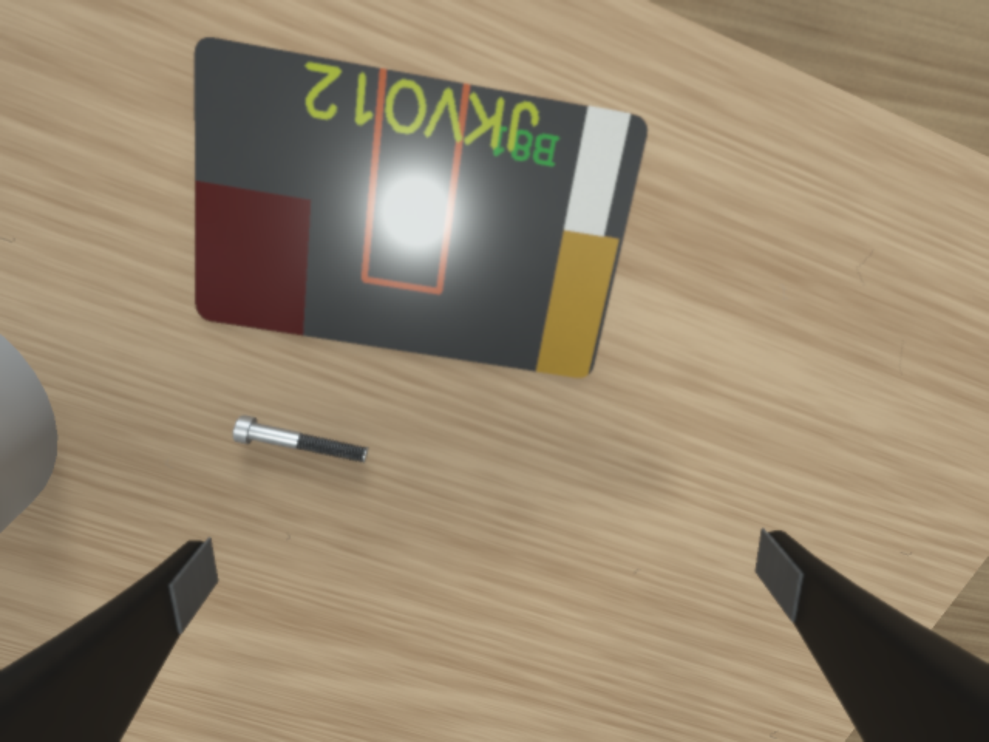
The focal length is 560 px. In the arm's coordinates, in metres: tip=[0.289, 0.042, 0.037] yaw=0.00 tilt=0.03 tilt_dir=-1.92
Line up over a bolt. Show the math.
Bolt: at (294, 439)
Going straight down, the gripper lands at: (488, 490)
Offset right in the image ≈ -0.043 m
Offset up in the image ≈ 0.017 m
Image right, in the arm's axes = (cos(yaw), sin(yaw)) = (cos(0.00), sin(0.00)) = (1.000, 0.000)
Image up, in the arm's axes = (-sin(yaw), cos(yaw)) = (0.000, 1.000)
Move = offset right · image right + offset up · image up = -0.043 · (1.000, 0.000) + 0.017 · (0.000, 1.000) = (-0.043, 0.017) m
New position = tip + move = (0.289, 0.042) + (-0.043, 0.017) = (0.246, 0.059) m
Length of the move = √((-0.043)² + 0.017²) = 0.046 m
Lined up before moving (within 0.02 m)? 0.046 ≥ 0.02, so no
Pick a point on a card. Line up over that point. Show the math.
Card: at (407, 209)
Going straight down, the gripper lands at: (488, 490)
Offset right in the image ≈ -0.016 m
Offset up in the image ≈ 0.065 m
Image right, in the arm's axes = (cos(yaw), sin(yaw)) = (cos(0.00), sin(0.00)) = (1.000, 0.000)
Image up, in the arm's axes = (-sin(yaw), cos(yaw)) = (0.000, 1.000)
Move = offset right · image right + offset up · image up = -0.016 · (1.000, 0.000) + 0.065 · (0.000, 1.000) = (-0.016, 0.065) m
New position = tip + move = (0.289, 0.042) + (-0.016, 0.065) = (0.273, 0.107) m
Length of the move = √((-0.016)² + 0.065²) = 0.067 m
Lined up before moving (within 0.02 m)? 0.067 ≥ 0.02, so no
